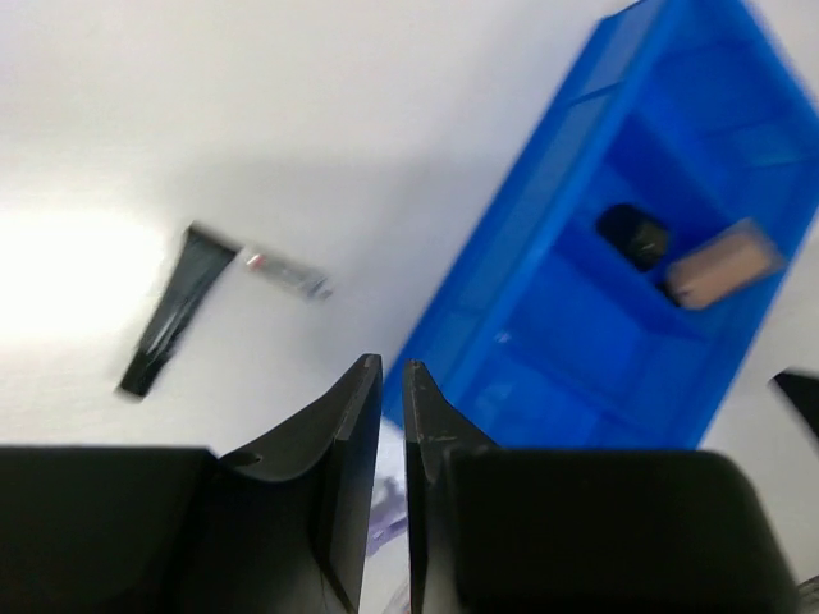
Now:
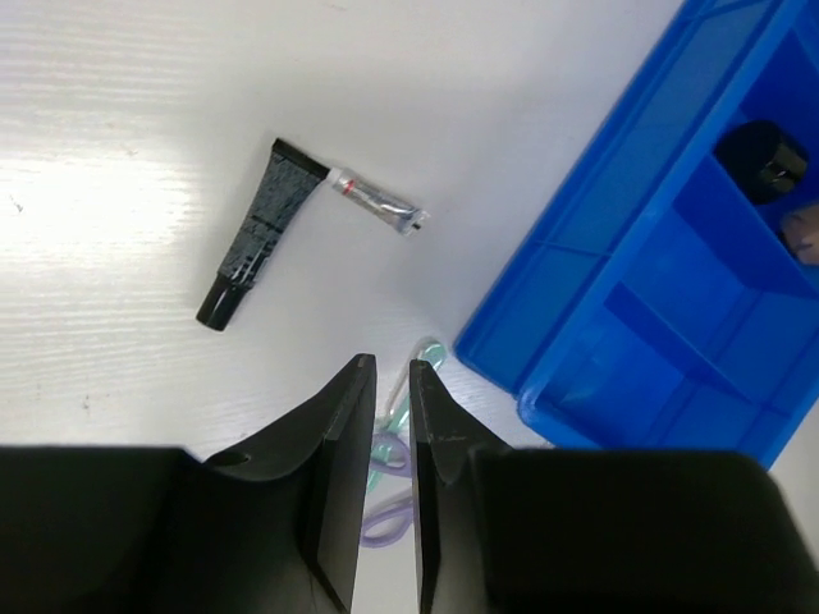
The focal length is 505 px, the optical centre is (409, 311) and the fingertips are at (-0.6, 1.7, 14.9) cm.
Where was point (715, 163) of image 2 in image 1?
[593, 232]
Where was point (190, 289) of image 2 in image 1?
[110, 365]
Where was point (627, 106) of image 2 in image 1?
[514, 180]
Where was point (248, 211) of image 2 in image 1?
[165, 289]
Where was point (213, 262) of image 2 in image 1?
[132, 339]
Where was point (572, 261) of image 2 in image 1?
[469, 320]
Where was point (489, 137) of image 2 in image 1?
[389, 212]
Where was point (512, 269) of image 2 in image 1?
[418, 329]
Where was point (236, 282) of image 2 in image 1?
[154, 353]
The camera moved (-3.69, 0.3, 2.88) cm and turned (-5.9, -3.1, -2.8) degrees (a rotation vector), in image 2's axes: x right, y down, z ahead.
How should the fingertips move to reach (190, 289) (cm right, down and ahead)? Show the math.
Match in image 1: (110, 365)
Lens distortion: small
With the camera's turn undone = (110, 365) rotated by (5.9, 3.1, 2.8) degrees = (146, 298)
Parallax in x = 146 - 190 = -44 px
Pixels from centre = 146 - 409 = -263 px
Depth = (focal length * move right - pixels from centre * move ahead) / parallax = (505 * (-3.69) - (-263) * 2.88) / (-44) = (-1863.45 - (-757.44)) / (-44) = -1106.01 / (-44) = 25.1 cm
Right of the camera ~ -11.0 cm
Down from the camera ~ -1.1 cm
From the fingertips = (right, down, depth) - fingertips = (-11.0, -1.1, 25.1) - (-0.6, 1.7, 14.9) = (-10.4, -2.8, 10.2) cm
Would the fingertips close on that exact spot? no
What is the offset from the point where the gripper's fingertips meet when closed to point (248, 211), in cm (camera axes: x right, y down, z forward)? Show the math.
Match in image 1: (165, 289)
Lens distortion: small
With the camera's turn undone = (165, 289) rotated by (5.9, 3.1, 2.8) degrees = (198, 227)
Parallax in x = 198 - 248 = -50 px
Pixels from centre = 198 - 409 = -211 px
Depth = (focal length * move right - pixels from centre * move ahead) / parallax = (505 * (-3.69) - (-211) * 2.88) / (-50) = (-1863.45 - (-607.68)) / (-50) = -1255.77 / (-50) = 25.1 cm
Right of the camera = (x - centre x) * depth / focal length = (248 - 409) * 25.1 / 505 = -8.0 cm
Down from the camera = (y - centre y) * depth / focal length = (211 - 311) * 25.1 / 505 = -5.0 cm
From the fingertips = (right, down, depth) - fingertips = (-8.0, -5.0, 25.1) - (-0.6, 1.7, 14.9) = (-7.4, -6.7, 10.2) cm
Would the fingertips close on that exact spot? no
